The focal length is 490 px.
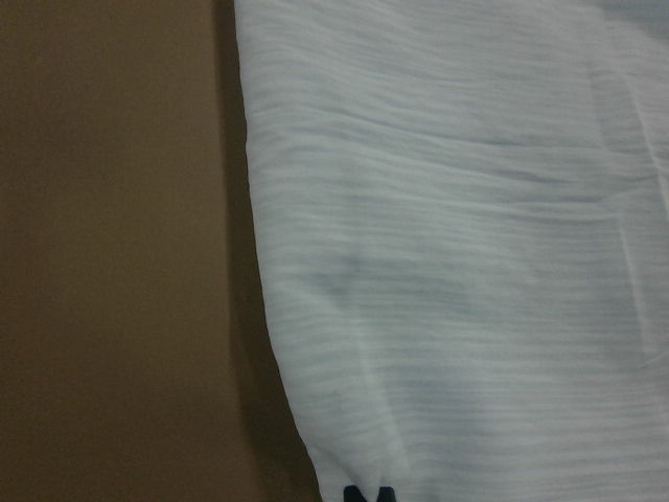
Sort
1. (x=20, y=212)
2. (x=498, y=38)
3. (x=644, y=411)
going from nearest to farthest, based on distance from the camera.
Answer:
(x=20, y=212), (x=644, y=411), (x=498, y=38)

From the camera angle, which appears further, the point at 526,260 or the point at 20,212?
the point at 526,260

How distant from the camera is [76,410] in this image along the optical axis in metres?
0.161

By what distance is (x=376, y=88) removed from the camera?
7.98 inches

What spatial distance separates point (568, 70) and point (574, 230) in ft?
0.248

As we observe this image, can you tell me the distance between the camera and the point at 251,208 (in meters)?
0.184

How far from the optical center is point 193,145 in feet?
0.606

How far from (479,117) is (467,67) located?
0.077ft

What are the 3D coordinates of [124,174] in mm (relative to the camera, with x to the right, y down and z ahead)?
(-77, -29, 178)

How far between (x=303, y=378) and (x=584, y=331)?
0.122m

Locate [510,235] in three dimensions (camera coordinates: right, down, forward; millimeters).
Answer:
(73, -8, 202)

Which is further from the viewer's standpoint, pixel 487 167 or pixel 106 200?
pixel 487 167

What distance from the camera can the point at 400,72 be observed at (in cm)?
20.6

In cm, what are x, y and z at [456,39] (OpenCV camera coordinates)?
(5.3, -9.5, 21.4)

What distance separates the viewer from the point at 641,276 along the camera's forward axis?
0.210 metres

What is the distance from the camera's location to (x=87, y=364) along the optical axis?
164mm

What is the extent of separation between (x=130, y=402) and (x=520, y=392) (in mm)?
144

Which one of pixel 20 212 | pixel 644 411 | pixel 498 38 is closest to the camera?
pixel 20 212

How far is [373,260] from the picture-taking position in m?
0.184

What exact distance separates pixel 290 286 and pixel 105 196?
0.075 m

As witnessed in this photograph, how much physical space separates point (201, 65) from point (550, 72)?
0.503 feet

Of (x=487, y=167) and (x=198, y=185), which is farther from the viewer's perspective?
(x=487, y=167)

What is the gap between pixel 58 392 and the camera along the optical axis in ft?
0.528
